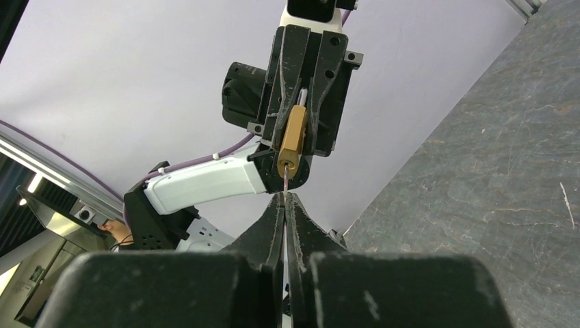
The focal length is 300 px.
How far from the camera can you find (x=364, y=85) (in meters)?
0.739

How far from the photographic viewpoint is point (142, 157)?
772 millimetres

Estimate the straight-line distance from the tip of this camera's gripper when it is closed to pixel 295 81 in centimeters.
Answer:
10.0

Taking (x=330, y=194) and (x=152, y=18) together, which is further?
(x=330, y=194)

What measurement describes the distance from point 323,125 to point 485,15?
2.334 ft

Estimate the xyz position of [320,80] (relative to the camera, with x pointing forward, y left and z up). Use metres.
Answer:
(0.219, -0.024, 0.063)

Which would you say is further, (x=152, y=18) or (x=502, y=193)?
(x=152, y=18)

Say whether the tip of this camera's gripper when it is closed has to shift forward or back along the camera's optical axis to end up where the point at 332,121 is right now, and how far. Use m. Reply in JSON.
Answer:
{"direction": "forward", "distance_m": 0.103}

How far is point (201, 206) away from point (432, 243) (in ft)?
1.877

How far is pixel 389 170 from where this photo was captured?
31.51 inches

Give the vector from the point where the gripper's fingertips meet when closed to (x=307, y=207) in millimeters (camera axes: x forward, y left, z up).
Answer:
(676, -54, -101)

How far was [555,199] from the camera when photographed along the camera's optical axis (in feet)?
1.190

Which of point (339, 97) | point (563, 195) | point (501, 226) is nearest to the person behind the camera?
point (339, 97)

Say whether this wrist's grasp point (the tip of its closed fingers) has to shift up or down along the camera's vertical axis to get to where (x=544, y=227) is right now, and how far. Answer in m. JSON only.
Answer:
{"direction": "down", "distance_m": 0.058}

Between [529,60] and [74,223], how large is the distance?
3.258ft

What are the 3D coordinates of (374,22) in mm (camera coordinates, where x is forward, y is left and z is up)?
(697, -204, 338)

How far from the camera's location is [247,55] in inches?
27.90

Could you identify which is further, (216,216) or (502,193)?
(216,216)

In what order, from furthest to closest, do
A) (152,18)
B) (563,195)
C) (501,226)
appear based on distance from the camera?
(152,18)
(501,226)
(563,195)

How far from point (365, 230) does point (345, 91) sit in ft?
1.636

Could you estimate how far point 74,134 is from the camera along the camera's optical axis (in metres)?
0.751

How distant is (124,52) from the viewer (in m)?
0.698

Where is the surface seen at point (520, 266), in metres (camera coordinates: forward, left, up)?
(0.350, -0.277, -0.122)

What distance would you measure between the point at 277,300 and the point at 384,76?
0.748 meters

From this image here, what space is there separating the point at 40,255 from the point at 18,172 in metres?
1.846

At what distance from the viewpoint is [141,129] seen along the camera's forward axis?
75.1cm

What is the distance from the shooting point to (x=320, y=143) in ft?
0.814
